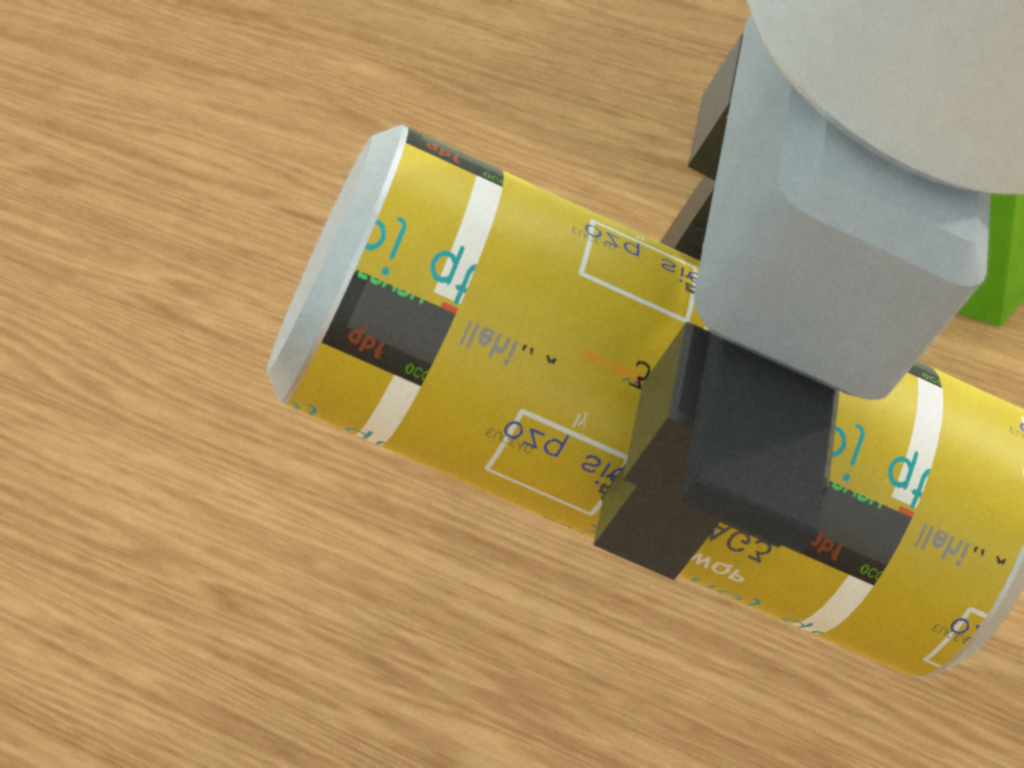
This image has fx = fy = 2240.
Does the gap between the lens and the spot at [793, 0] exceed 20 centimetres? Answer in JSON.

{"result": true}

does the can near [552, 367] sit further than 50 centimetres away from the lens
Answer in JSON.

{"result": false}

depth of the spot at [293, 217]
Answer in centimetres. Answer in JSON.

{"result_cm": 242.4}

